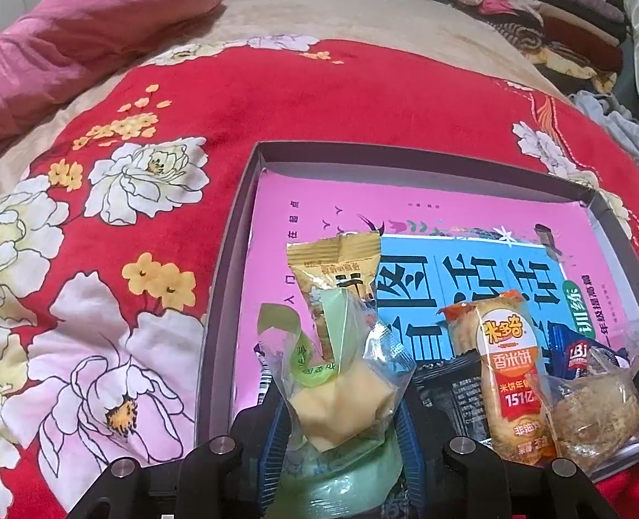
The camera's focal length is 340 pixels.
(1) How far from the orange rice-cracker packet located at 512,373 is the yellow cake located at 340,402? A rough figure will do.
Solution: 10 centimetres
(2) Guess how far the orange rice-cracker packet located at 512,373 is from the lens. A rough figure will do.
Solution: 14 centimetres
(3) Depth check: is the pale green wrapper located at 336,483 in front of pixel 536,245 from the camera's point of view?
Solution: yes
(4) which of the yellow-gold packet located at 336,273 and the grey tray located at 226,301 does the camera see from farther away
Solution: the grey tray
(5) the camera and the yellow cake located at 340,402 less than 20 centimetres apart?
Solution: yes
